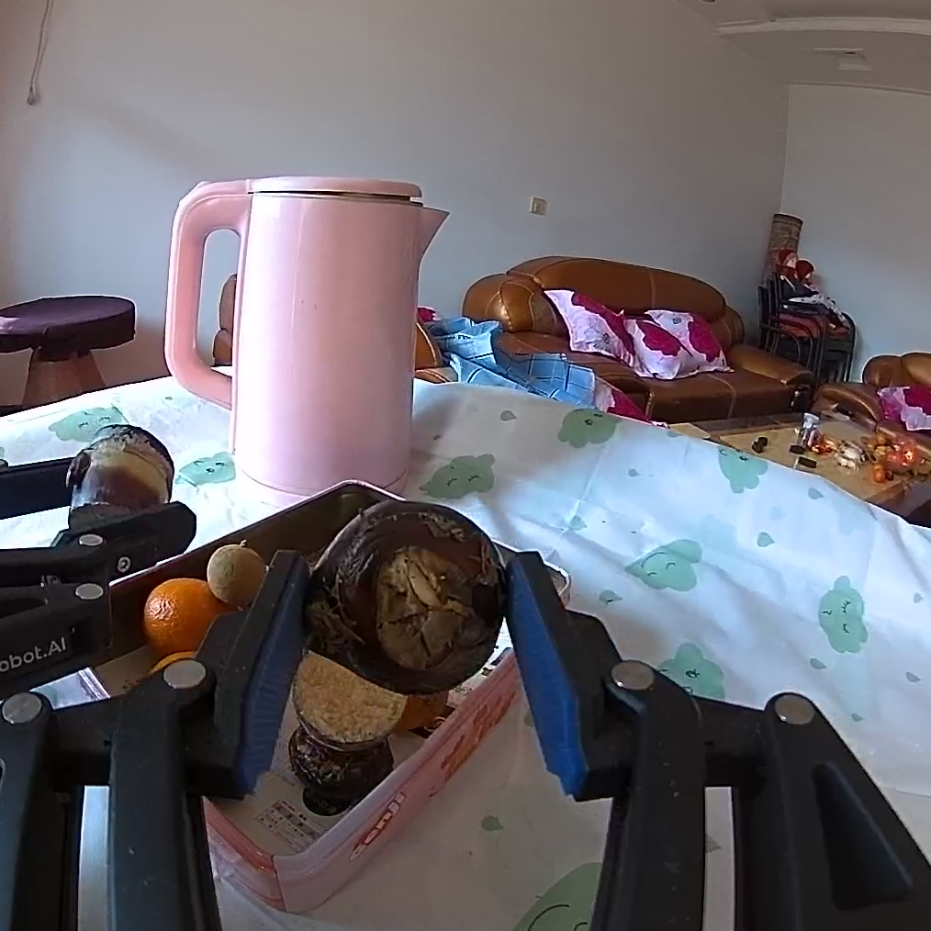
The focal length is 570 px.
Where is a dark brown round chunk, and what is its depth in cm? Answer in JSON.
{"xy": [404, 606], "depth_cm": 10.5}
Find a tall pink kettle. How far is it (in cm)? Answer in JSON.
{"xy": [317, 390], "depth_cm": 37.3}
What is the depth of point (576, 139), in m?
2.78
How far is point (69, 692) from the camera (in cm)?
20.4
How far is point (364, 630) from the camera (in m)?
0.11
